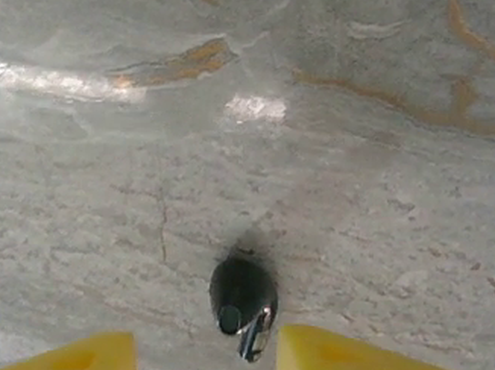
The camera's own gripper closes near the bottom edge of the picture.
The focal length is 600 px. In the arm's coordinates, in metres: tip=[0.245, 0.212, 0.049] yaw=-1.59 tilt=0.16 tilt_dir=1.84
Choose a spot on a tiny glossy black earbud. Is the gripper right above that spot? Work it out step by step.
Tiny glossy black earbud: pixel (245, 297)
Going straight down, the gripper lands at: (233, 215)
Gap right in the picture ≈ 0.003 m
Gap up in the picture ≈ -0.015 m
Picture right, in the arm's axes = (cos(yaw), sin(yaw)) = (cos(-1.59), sin(-1.59)) = (-0.019, -1.000)
Picture up, in the arm's axes = (-sin(yaw), cos(yaw)) = (1.000, -0.019)
Move = gap right × picture right + gap up × picture up = 0.003 × (-0.019, -1.000) + (-0.015) × (1.000, -0.019) = (-0.015, -0.003) m
Goal = tip + move = (0.245, 0.212) + (-0.015, -0.003) = (0.230, 0.209) m
Length of the move = √((-0.015)² + (-0.003)²) = 0.015 m
Lined up (within 0.02 m)? 0.015 < 0.02, so yes
